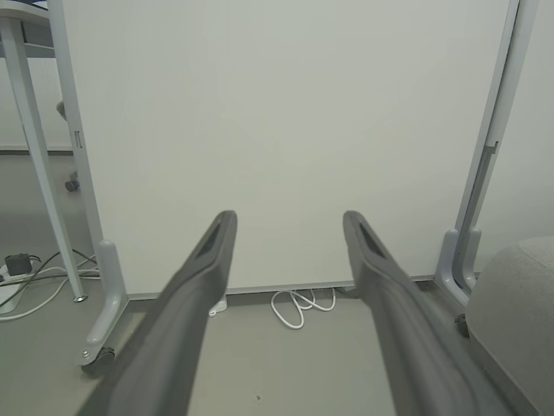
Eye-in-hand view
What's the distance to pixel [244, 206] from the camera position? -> 72.4 cm
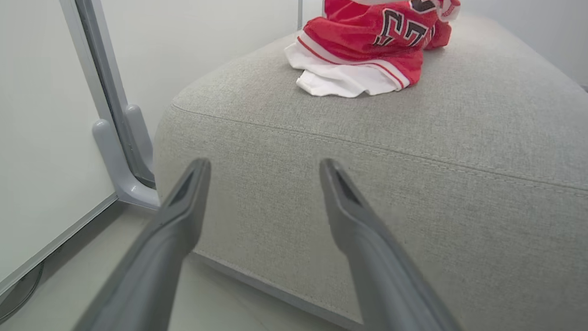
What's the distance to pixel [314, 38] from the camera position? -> 34.7 cm
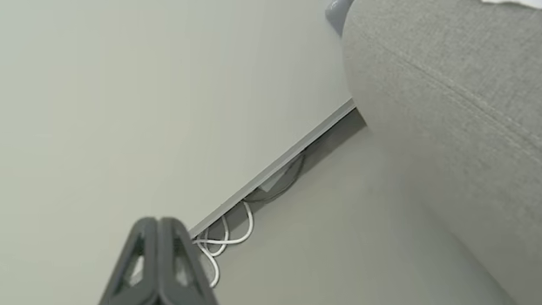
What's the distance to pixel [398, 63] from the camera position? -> 36.6 cm
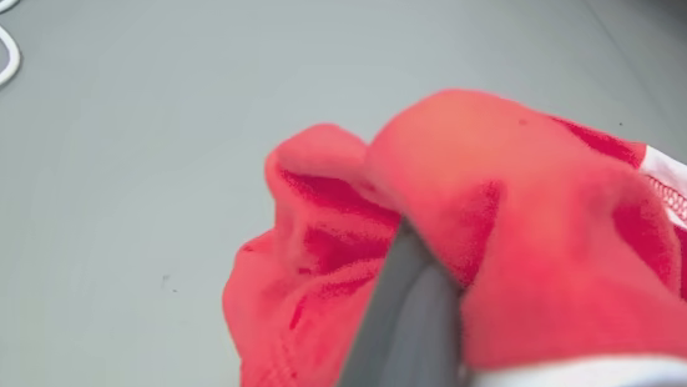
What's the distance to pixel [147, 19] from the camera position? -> 54.1 cm
